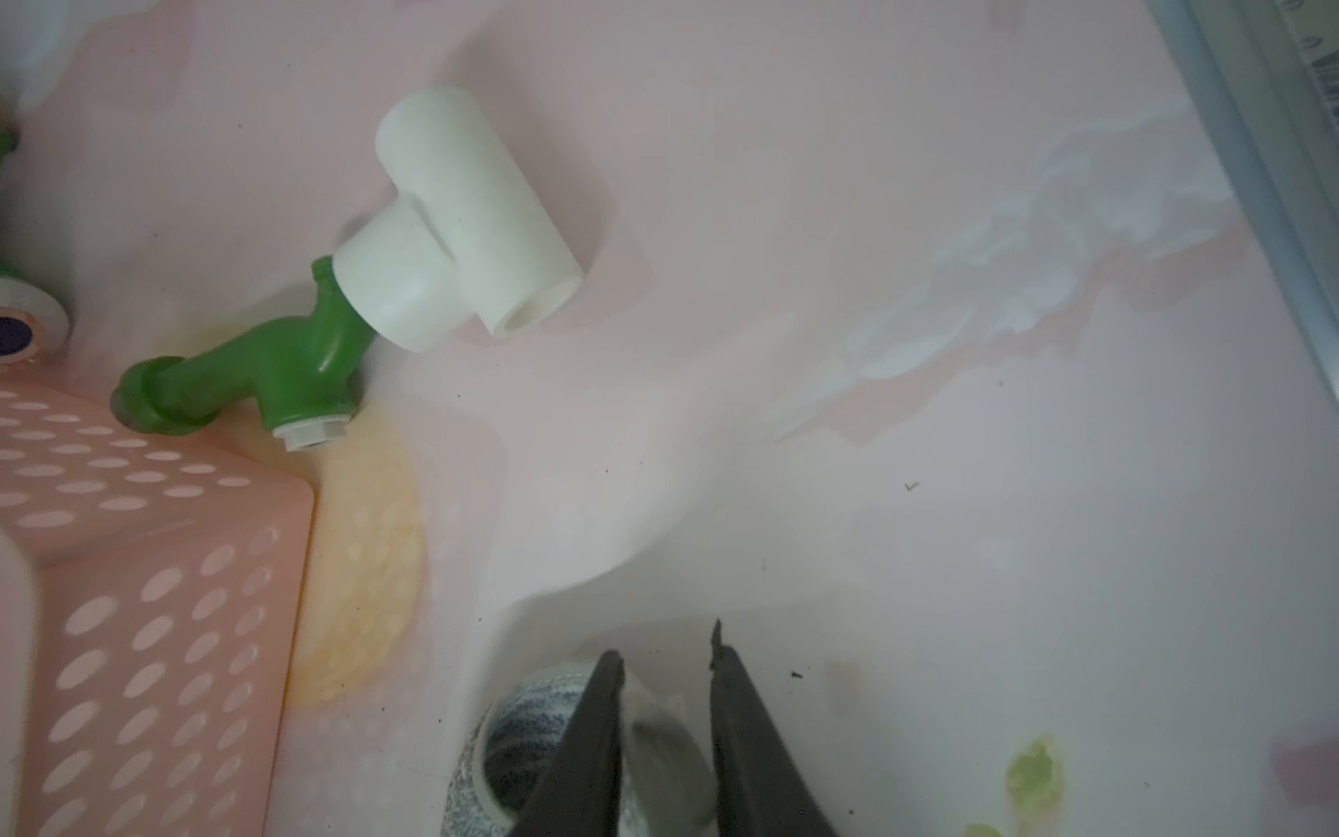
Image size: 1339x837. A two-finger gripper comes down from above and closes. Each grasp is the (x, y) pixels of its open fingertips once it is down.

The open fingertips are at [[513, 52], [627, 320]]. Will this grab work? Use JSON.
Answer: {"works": false, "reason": "slips"}

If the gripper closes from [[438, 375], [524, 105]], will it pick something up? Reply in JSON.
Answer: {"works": true}

